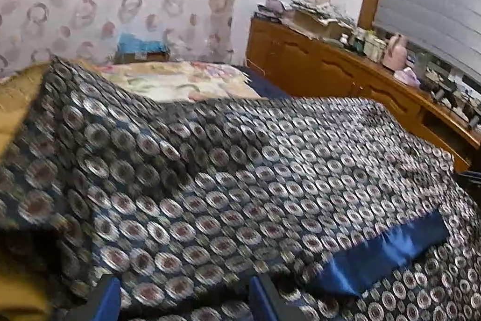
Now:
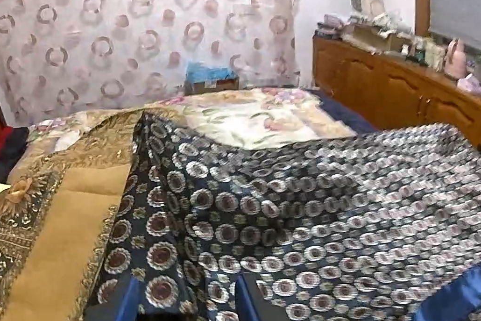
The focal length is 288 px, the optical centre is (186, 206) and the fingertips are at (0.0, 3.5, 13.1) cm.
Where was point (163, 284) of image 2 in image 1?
[38, 198]
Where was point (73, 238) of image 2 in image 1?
out of view
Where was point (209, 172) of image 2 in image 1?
[108, 111]
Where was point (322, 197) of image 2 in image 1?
[230, 147]
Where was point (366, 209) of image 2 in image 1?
[278, 163]
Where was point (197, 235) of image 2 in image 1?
[89, 170]
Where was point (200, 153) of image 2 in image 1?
[102, 94]
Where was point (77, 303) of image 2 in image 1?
out of view
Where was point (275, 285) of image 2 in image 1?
[172, 228]
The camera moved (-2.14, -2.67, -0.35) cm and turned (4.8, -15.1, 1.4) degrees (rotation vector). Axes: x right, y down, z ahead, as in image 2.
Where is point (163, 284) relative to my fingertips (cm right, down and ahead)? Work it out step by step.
Same point in image 1: (38, 198)
Lens distortion: significant, but it mostly cancels in the depth
With the camera's turn undone = (38, 198) rotated by (-4.8, 15.1, -1.4) degrees = (124, 224)
Disparity in y = 224 − 284 = -60 px
Pixels from centre = 224 − 206 = 18 px
Depth = (focal length × move down − pixels from centre × move ahead) / disparity = (288 × (-2.67) − 18 × (-0.35)) / (-60) = (-768.96 − (-6.3)) / (-60) = -762.66 / (-60) = 12.7 cm
Right of the camera = (x − centre x) × depth / focal length = (163 − 186) × 12.7 / 288 = -1.0 cm
Down from the camera = (y − centre y) × depth / focal length = (284 − 206) × 12.7 / 288 = 3.4 cm
Offset = (right, down, depth) − fingertips = (-1.0, 3.4, 12.7) − (0.0, 3.5, 13.1) = (-1.0, -0.1, -0.4) cm
Between the fingers? yes
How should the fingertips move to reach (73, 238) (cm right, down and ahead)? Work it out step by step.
Same point in image 1: out of view, so can't triangulate
Estimated depth ≈ 19.3 cm
Right of the camera ≈ -8.0 cm
Down from the camera ≈ 2.2 cm
Offset = (right, down, depth) − fingertips = (-8.0, 2.2, 19.3) − (0.0, 3.5, 13.1) = (-8.0, -1.3, 6.2) cm
Between the fingers? no
